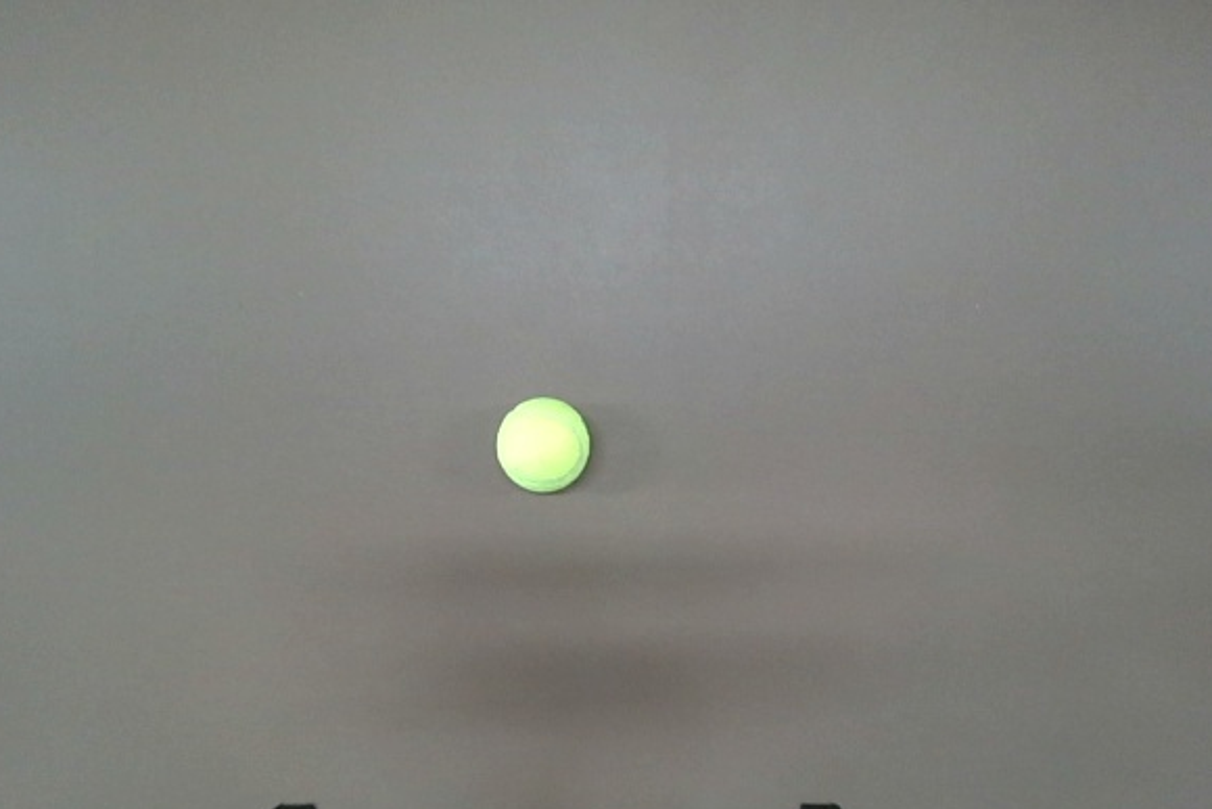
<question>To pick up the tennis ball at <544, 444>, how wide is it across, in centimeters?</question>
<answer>That'd be about 6.4 cm.</answer>
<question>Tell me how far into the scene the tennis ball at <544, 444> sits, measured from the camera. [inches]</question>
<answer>Roughly 21.9 in from the viewpoint.</answer>
